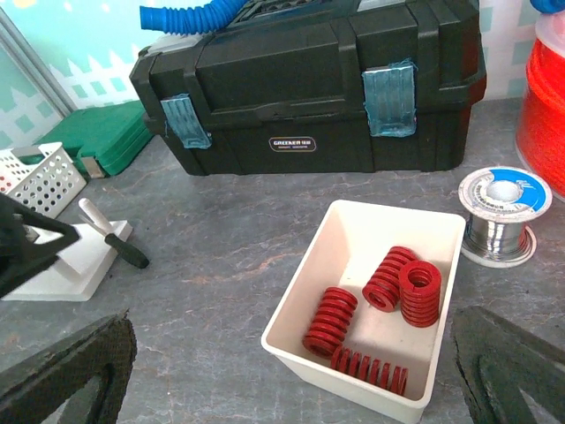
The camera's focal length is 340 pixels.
Q: Farther one, the white tray at 446,231 or the black toolbox at 309,79?
A: black toolbox
Q: Please tell me the depth of the solder spool at 503,208 as seen from the camera. Give it in centimeters. Roughly is fine. Digits only.
A: 26
Q: Of the large spring at 369,369 and point 491,103, is the latter farther from the camera?
A: Yes
Q: Are the camera and point 349,348 separated by more than 60 cm?
A: No
